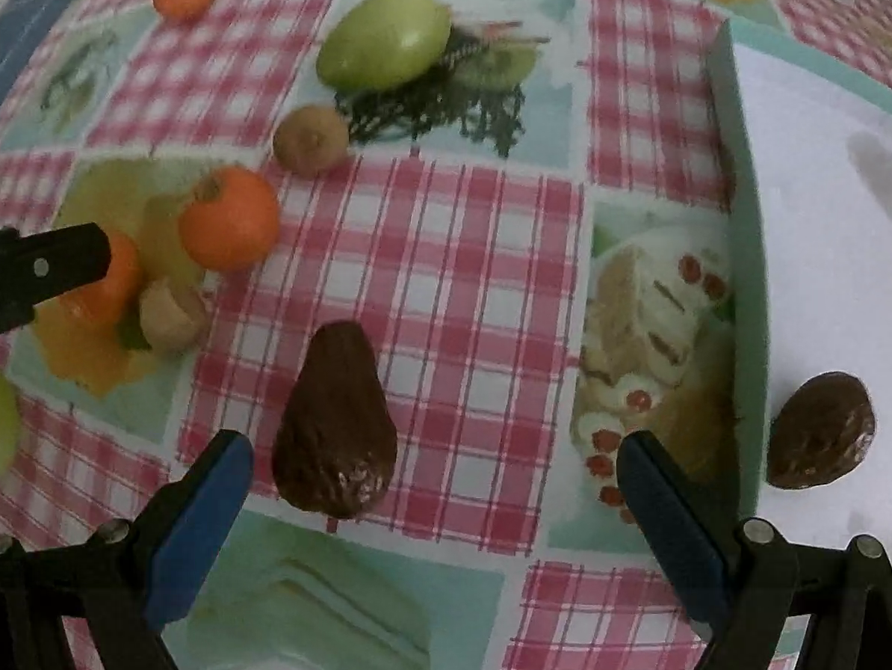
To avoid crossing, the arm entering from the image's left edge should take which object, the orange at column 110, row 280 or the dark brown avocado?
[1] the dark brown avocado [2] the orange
[2]
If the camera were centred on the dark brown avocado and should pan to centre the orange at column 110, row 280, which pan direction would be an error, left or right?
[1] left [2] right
[2]
